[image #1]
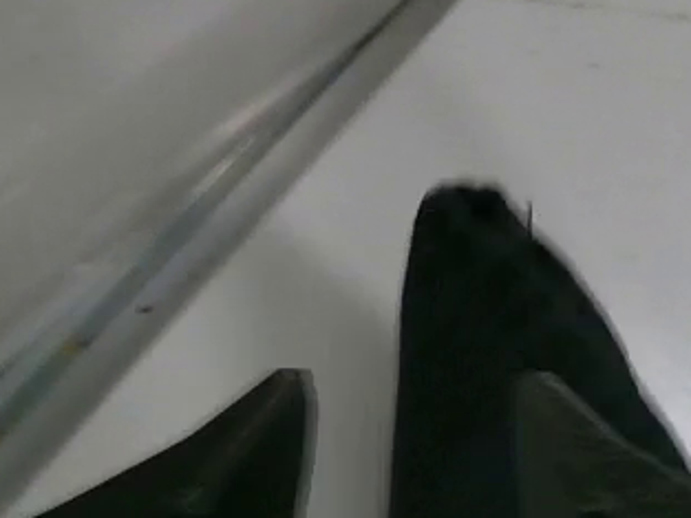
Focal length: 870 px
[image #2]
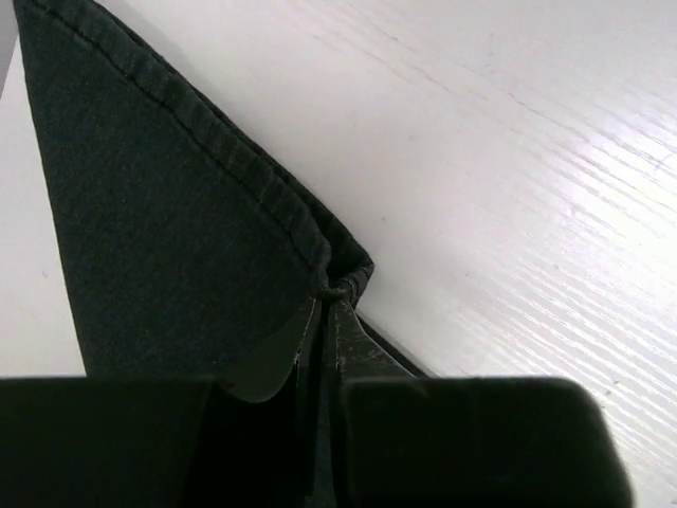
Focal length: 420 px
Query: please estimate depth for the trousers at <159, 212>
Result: about 185 mm
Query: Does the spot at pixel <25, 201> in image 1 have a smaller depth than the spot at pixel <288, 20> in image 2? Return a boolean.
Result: false
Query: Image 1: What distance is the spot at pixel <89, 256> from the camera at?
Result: about 351 mm
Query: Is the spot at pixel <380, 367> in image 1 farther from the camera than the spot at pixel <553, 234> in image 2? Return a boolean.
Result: true
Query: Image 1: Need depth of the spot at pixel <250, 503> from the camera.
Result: about 113 mm
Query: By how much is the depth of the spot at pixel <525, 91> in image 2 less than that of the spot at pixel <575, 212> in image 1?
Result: 218 mm
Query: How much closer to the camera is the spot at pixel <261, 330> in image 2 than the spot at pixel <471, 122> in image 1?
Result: 183 mm
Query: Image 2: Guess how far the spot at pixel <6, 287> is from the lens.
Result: about 235 mm
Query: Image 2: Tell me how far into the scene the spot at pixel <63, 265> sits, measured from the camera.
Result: about 208 mm
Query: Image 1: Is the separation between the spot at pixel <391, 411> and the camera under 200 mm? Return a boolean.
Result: false
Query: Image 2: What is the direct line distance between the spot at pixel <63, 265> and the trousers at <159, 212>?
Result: about 68 mm
